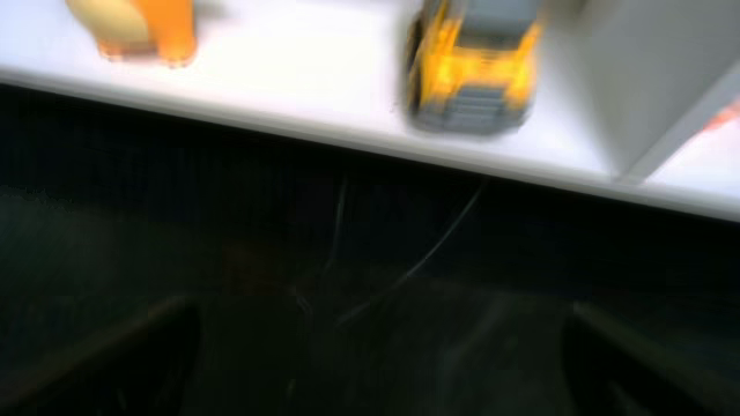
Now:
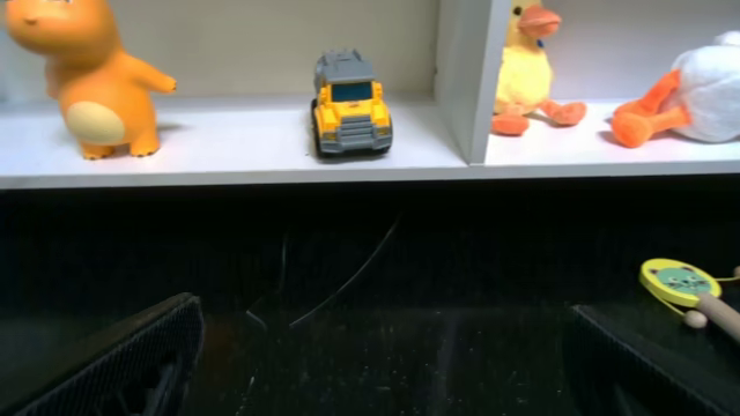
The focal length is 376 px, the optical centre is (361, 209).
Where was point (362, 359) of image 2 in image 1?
[416, 387]
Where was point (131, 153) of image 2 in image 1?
[159, 54]
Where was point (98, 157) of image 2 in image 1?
[117, 55]
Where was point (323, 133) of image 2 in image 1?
[429, 94]
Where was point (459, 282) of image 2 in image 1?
[544, 301]
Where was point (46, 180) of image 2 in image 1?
[54, 83]
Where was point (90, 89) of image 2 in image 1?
out of view
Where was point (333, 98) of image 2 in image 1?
[458, 43]
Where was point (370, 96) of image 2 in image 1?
[515, 47]
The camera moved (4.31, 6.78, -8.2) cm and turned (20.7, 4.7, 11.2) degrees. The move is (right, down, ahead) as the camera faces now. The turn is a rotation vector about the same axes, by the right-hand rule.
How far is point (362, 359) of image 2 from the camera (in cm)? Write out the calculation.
In image 1: (416, 387)
Lens distortion: small
With the camera's turn undone = (416, 387) rotated by (-20.7, -4.7, -11.2) degrees = (454, 576)
Parallax in y = 576 - 359 = 217 px
Pixels from centre = 576 - 209 = 367 px
Depth = (focal length * move down - pixels from centre * move ahead) / parallax = (376 * 6.78 - 367 * (-8.2)) / 217 = (2549.28 - (-3009.4)) / 217 = 5558.68 / 217 = 25.6 cm
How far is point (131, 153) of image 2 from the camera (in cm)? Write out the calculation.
In image 1: (159, 54)
Lens distortion: small
With the camera's turn undone = (159, 54) rotated by (-20.7, -4.7, -11.2) degrees = (118, 237)
Parallax in y = 237 - 153 = 84 px
Pixels from centre = 237 - 209 = 28 px
Depth = (focal length * move down - pixels from centre * move ahead) / parallax = (376 * 6.78 - 28 * (-8.2)) / 84 = (2549.28 - (-229.6)) / 84 = 2778.88 / 84 = 33.1 cm
